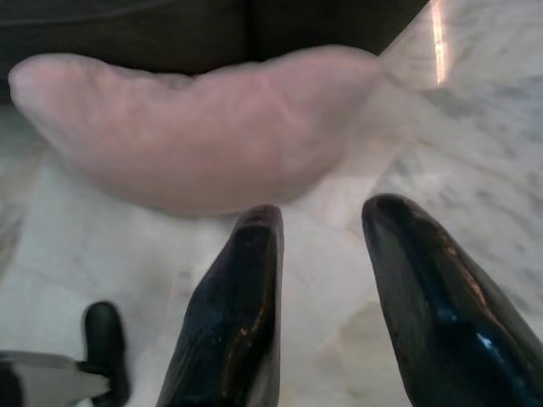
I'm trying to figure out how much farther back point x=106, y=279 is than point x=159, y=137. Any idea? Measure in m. 0.263 m
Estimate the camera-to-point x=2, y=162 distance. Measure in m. 0.721 m
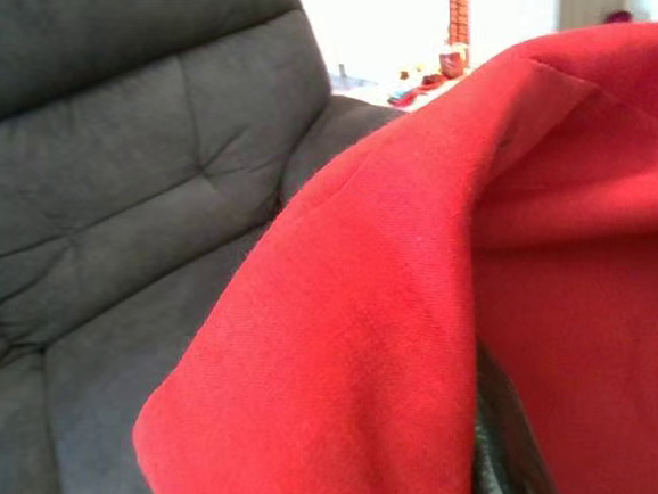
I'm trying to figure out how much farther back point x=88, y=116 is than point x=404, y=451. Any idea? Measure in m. 0.660 m
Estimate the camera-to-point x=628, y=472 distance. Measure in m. 0.094 m
